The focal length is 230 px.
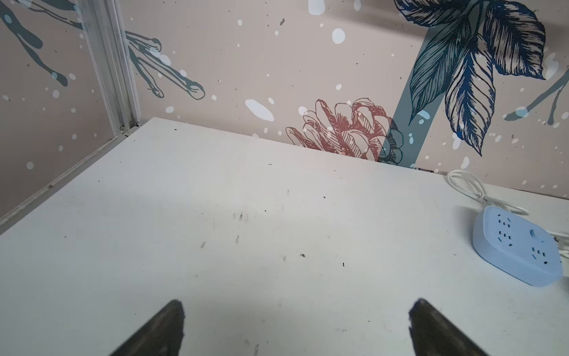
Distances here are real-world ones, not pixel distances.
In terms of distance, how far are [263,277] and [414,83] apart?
432 millimetres

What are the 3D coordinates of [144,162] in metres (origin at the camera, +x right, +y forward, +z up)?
(-0.222, 0.384, 0.023)

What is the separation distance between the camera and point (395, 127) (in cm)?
49.2

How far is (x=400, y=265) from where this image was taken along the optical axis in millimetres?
302

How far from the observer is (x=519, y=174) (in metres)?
0.52

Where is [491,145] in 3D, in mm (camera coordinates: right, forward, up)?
(461, 495, 68)

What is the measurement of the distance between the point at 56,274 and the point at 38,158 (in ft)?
0.73

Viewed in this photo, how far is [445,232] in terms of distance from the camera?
36.3 centimetres

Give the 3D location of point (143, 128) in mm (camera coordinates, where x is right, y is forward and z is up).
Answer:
(-267, 459, 88)

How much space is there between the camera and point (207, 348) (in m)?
0.21

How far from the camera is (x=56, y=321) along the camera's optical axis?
0.689 ft

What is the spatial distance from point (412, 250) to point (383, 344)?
141 millimetres

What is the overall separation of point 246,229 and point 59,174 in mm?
338

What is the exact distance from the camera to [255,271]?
0.27 m

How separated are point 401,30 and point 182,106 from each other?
1.461ft

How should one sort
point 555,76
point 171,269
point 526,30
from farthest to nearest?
point 555,76 → point 526,30 → point 171,269

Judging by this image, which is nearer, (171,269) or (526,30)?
(171,269)

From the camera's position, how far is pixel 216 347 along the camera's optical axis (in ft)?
0.69

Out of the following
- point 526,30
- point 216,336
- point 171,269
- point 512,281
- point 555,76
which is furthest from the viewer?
point 555,76

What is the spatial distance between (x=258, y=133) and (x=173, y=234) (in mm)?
289

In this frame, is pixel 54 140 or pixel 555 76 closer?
pixel 54 140

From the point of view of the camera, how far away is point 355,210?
0.37 m

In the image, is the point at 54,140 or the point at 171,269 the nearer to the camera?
the point at 171,269
